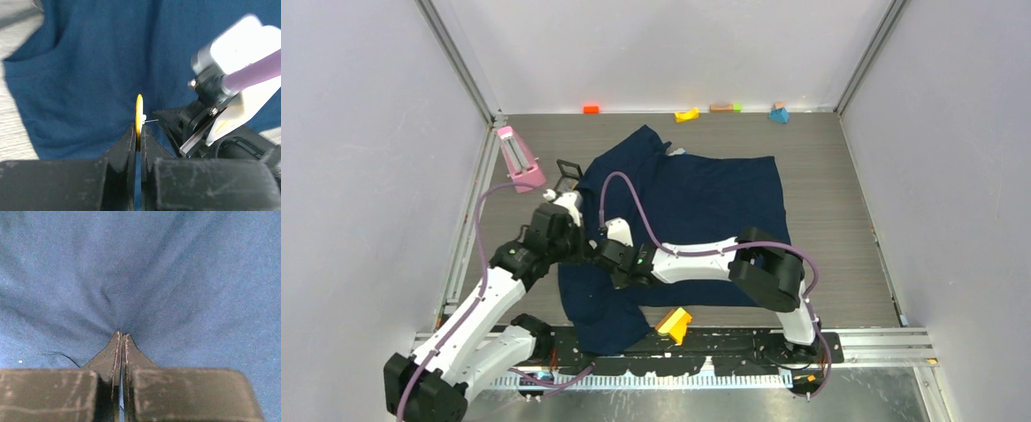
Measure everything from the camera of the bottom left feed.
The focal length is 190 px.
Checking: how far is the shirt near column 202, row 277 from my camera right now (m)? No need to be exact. 0.13 meters
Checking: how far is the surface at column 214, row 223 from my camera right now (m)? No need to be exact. 0.12 meters
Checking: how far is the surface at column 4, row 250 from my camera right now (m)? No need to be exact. 0.14 meters
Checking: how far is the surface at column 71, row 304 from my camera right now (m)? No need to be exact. 0.15 meters
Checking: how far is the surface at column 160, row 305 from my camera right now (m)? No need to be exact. 0.14 meters
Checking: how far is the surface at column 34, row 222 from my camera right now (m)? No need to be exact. 0.13 meters
